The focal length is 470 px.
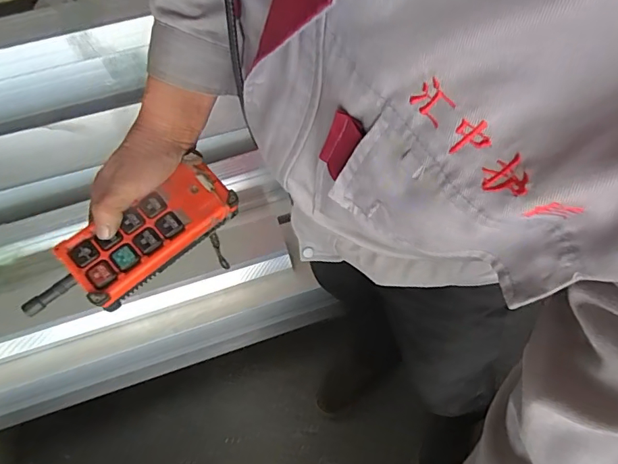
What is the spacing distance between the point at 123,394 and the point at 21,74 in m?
0.913

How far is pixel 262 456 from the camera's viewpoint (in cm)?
115.5

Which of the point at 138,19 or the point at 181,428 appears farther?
the point at 138,19

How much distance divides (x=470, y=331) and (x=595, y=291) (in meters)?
0.411

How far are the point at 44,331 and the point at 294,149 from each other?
954 mm

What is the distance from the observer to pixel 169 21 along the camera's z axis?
428 millimetres

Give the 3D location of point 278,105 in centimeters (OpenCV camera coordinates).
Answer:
(-1.8, -7.6, 28.2)

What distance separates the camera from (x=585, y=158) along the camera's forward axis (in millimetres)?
147

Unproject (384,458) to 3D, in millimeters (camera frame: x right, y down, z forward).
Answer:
(180, 534, 1091)

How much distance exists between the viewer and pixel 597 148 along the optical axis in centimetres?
14.5

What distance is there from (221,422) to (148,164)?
3.148ft

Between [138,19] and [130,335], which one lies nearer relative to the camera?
[130,335]

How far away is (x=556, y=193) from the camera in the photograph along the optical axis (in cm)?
15.3

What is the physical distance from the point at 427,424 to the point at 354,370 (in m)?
0.218

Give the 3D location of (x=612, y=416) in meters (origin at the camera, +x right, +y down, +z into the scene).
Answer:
(0.129, 0.078, 0.189)

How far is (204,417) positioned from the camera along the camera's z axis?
1.228 m

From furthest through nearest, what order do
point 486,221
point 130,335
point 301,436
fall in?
point 301,436 > point 130,335 > point 486,221

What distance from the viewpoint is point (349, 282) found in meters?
0.871

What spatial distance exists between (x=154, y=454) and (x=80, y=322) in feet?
1.325

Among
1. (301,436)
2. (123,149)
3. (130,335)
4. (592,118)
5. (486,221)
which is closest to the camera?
(592,118)

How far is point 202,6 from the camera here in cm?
42.4

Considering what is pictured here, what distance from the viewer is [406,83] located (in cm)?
17.9

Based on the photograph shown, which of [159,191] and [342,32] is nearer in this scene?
[342,32]
